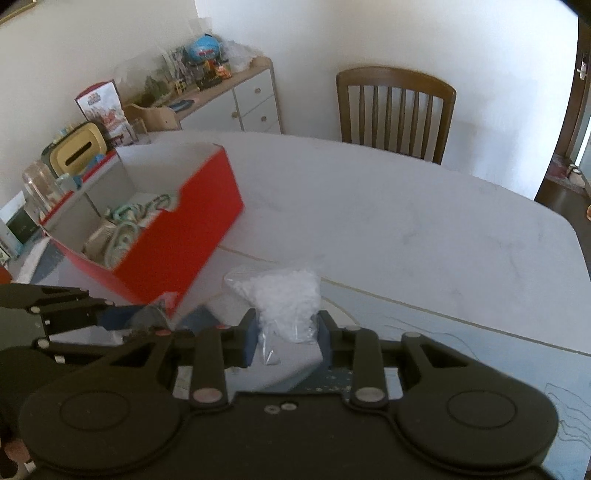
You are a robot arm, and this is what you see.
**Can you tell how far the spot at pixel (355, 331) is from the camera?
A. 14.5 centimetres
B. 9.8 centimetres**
B

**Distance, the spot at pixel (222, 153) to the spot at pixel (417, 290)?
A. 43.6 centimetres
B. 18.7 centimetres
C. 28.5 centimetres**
C

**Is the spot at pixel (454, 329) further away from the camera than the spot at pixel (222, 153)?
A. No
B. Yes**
A

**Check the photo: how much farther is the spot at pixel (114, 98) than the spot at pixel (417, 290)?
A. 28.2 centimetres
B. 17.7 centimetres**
A

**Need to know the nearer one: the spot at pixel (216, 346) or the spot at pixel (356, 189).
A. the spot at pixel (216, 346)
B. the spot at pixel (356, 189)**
A

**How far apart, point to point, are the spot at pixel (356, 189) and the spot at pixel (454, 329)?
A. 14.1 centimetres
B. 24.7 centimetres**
B

